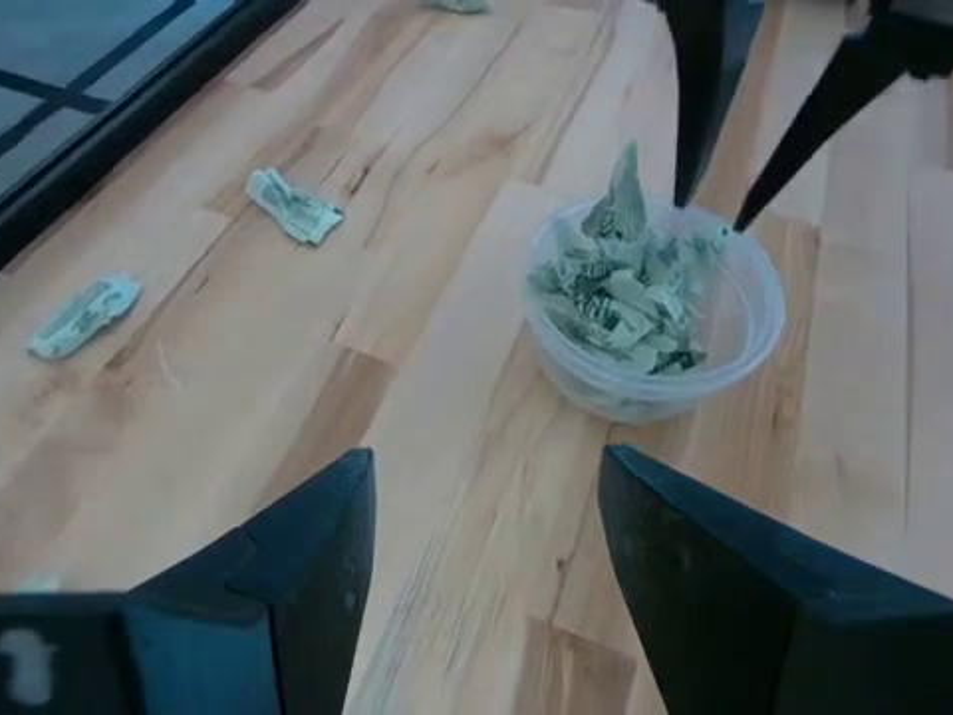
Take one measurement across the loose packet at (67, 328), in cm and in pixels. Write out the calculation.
True span ≈ 5.8 cm
Opposite edges: (32, 355), (132, 280)
Apparent span = √((132 − 32)² + (355 − 280)²) = 125 px
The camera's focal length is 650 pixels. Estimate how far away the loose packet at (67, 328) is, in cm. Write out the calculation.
Distance from the camera = focal length × true span / apparent span = 650 × 5.8 / 125 = 30.2 cm
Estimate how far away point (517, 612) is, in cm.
23.8
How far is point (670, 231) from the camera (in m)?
0.277
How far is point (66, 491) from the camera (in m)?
0.267
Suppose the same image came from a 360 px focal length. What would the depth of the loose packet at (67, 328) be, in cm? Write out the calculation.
Distance from the camera = focal length × true span / apparent span = 360 × 5.8 / 125 = 16.7 cm
